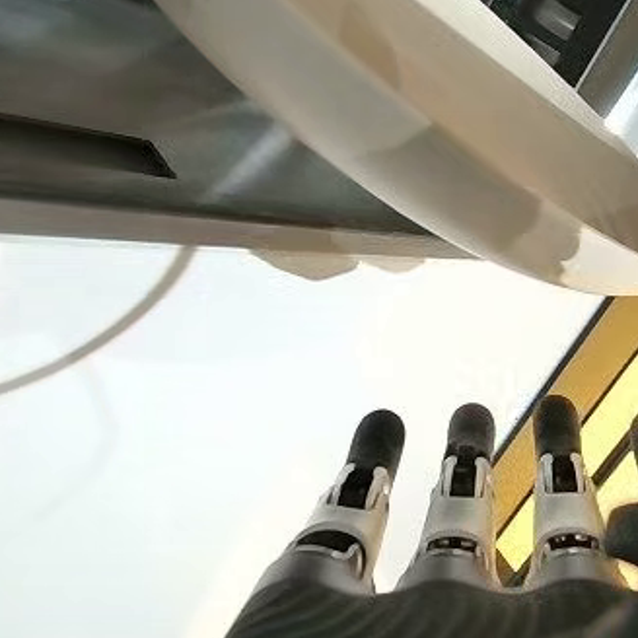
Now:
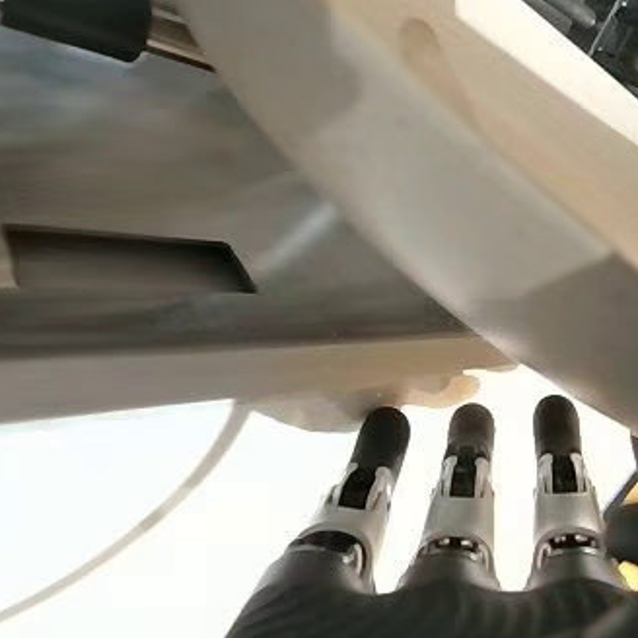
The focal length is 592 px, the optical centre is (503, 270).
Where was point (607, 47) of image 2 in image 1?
out of view
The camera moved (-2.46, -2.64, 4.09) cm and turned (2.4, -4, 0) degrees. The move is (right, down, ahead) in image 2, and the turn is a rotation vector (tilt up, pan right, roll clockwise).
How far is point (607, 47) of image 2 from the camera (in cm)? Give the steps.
In image 1: out of view, so can't triangulate
Depth by eye: about 28.5 cm
